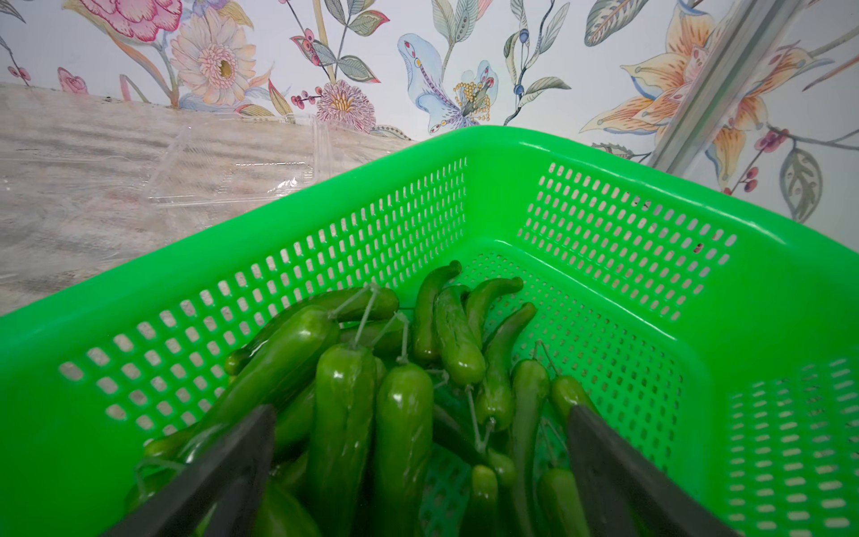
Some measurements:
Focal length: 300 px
How far must the end effector travel sideways and vertically to aim directly at the pepper seen at (338, 450)?

left 2.6 centimetres, then down 0.5 centimetres

if the hand moves 8 centimetres straight ahead, does it still fall short of the green basket seen at (696, 300)
Answer yes or no.

yes

State the lateral offset of the green basket seen at (696, 300) with respect to the gripper tips.

right 20.3 centimetres

